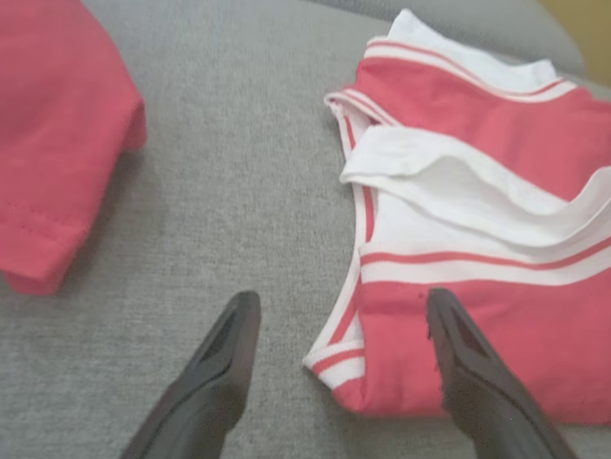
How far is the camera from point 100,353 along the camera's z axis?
120mm

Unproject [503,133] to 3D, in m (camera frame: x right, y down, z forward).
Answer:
(0.113, -0.055, 0.237)

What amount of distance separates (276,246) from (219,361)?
0.263ft

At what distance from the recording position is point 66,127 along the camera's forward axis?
0.128 meters

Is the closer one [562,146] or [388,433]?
[388,433]

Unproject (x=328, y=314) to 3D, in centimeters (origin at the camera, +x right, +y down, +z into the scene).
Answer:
(0.8, 2.9, 14.3)

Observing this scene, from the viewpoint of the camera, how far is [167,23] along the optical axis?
25.3cm

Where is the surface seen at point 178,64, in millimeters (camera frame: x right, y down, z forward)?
(-62, -81, 222)

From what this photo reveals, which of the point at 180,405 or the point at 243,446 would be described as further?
the point at 243,446

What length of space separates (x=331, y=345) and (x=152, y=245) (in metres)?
0.068

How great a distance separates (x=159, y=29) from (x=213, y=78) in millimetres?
53

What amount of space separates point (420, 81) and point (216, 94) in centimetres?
11.7

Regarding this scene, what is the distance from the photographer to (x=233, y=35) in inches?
10.31

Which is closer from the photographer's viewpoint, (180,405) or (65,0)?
(180,405)

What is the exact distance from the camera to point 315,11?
332mm

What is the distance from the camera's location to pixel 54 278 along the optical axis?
4.62 inches

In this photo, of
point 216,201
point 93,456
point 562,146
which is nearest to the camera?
point 93,456

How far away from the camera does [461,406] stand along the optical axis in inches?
3.08

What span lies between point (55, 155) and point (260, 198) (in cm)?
7.0

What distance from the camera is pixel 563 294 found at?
0.528ft

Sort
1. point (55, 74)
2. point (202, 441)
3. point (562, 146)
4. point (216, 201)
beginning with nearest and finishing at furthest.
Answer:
point (202, 441)
point (55, 74)
point (216, 201)
point (562, 146)

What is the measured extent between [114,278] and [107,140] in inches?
1.63

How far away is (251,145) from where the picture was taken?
0.190m
